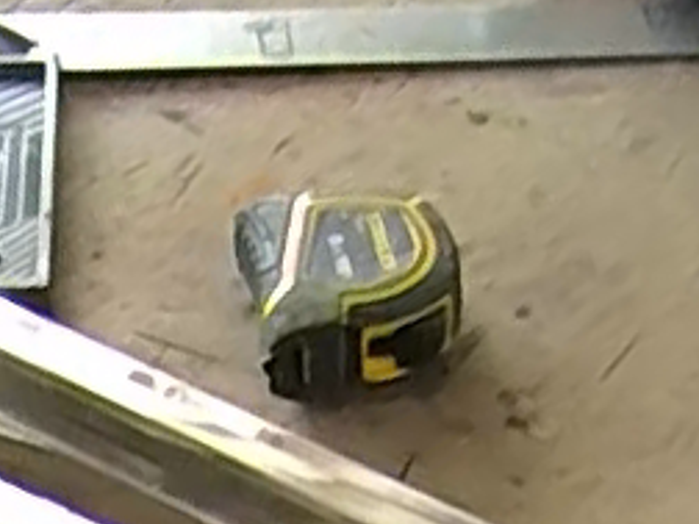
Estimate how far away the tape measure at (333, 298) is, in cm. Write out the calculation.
Edge pixels: (237, 273), (462, 273)
True size ≈ 7.5 cm
Apparent size = 462 - 237 = 225 px
Focal length ≈ 1550 px
Distance = focal length · true size / apparent size = 1550 · 7.5 / 225 = 51.7 cm
